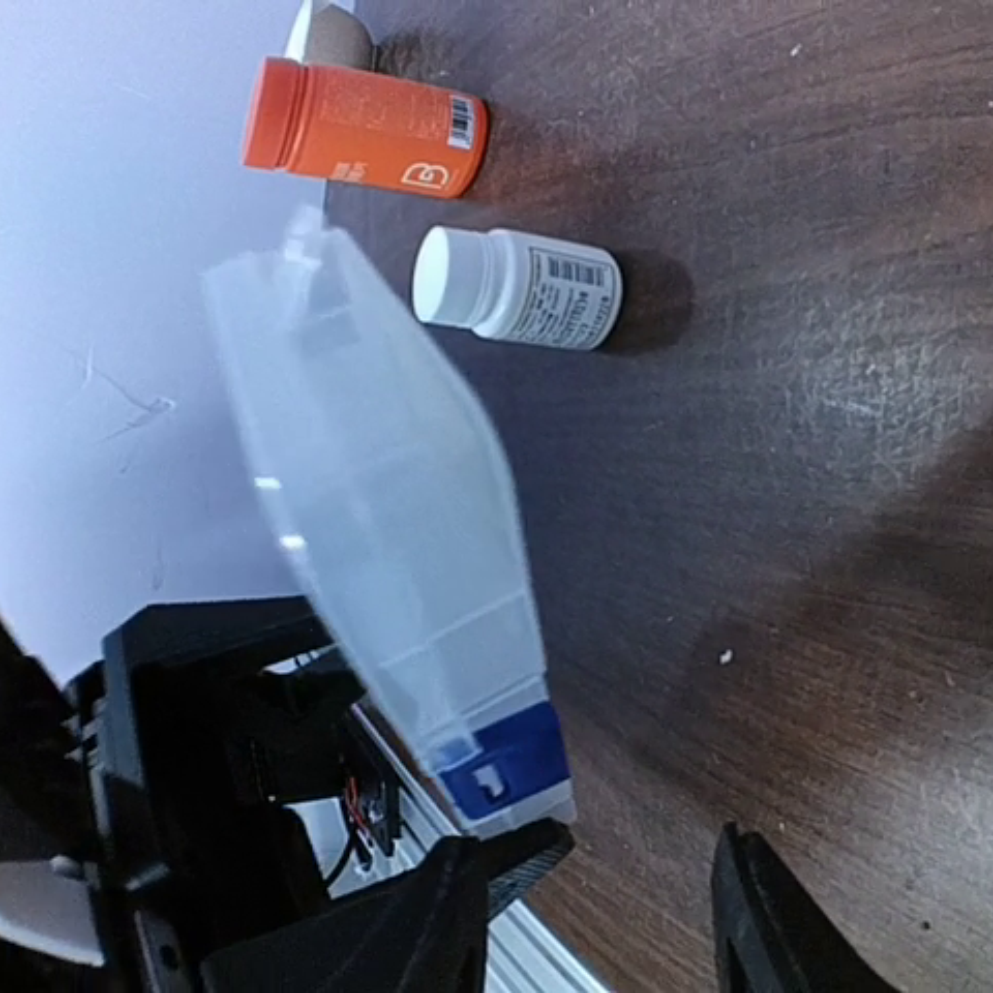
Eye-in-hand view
[request] Going by the picture, should the orange bottle at (332, 123) be shifted left or right to make it less off-centre? Answer in JSON.
[reply] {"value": "right"}
[request] A tray lid slides in from the camera's right side. Which is hidden last: the small white bottle at (501, 284) or the orange bottle at (332, 123)? Answer in JSON.
[reply] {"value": "the orange bottle"}
[request] With a dark bar growing down from the image's top, would the orange bottle at (332, 123) stay uncovered longer than the small white bottle at (501, 284)? Answer in JSON.
[reply] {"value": "no"}
